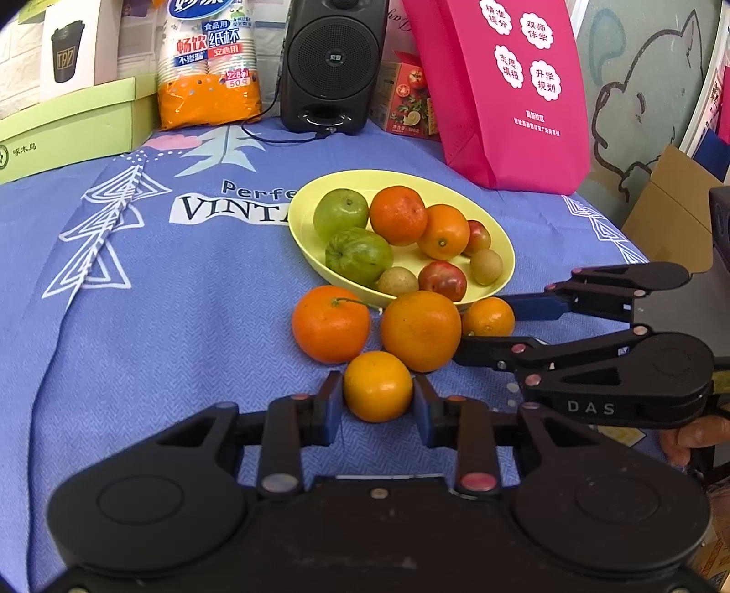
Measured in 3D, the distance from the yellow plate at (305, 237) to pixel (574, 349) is 18.7 cm.
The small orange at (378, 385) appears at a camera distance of 14.1 cm.
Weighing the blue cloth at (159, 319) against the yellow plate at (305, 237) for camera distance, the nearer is the blue cloth.
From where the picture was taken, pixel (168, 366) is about 14.9 cm away.
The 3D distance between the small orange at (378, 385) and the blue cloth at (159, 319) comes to 13.0 cm.
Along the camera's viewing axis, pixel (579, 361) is 13.4 cm out.
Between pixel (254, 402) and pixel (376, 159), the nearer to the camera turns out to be pixel (254, 402).
